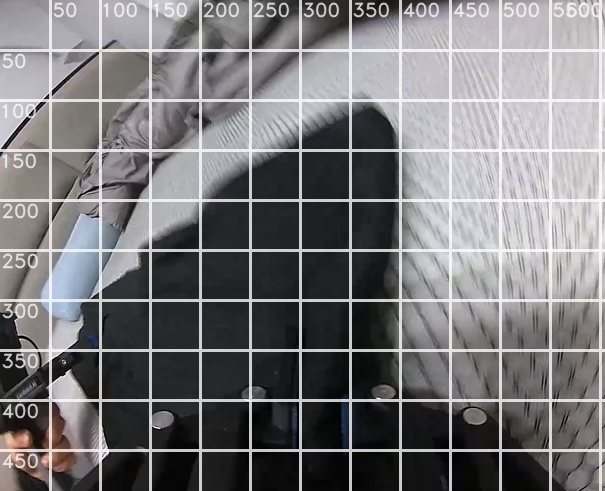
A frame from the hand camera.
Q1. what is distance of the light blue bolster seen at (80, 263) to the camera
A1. 73.2 centimetres

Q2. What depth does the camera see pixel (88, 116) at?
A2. 116.9 centimetres

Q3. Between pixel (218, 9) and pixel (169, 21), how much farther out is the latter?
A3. 87.8 centimetres

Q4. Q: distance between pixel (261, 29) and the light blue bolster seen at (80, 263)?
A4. 81.0 centimetres

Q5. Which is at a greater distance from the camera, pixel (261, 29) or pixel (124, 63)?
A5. pixel (124, 63)

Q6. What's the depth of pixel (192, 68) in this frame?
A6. 51.7 centimetres

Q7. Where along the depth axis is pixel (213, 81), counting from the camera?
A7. 51.1 centimetres

